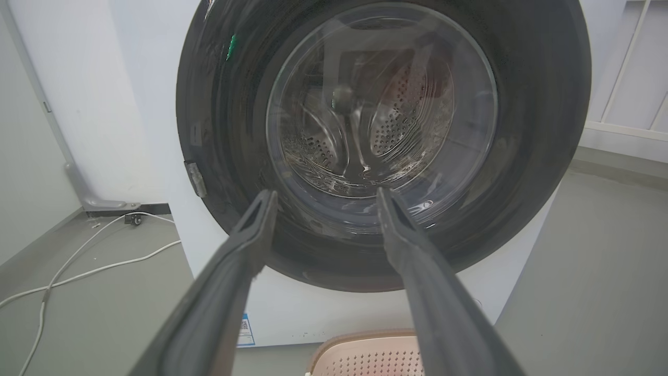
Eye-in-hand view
1. Give the 3D distance separating the washing machine door at (381, 141) and the perforated steel drum at (396, 126). A rough figure will do. Spell it out.
three centimetres
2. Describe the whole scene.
A white front-loading machine with a dark round door stands on a grey floor, with two dark gripper fingers reaching toward it from the bottom of the view. A pale pink basket with small holes sits in front of it. A white cable runs across the floor on the left.
3. How far does the camera sit from the spot at pixel (138, 44)? A rough figure will do. Spell it out.
twenty-eight centimetres
4. the depth at the perforated steel drum at (396, 126)? A rough figure will do. Spell it out.
thirty-nine centimetres
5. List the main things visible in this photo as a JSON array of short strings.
["washing machine", "round door", "metal drum", "gripper fingers", "basket", "white cable", "floor", "wall"]
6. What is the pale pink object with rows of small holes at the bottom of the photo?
A plastic basket
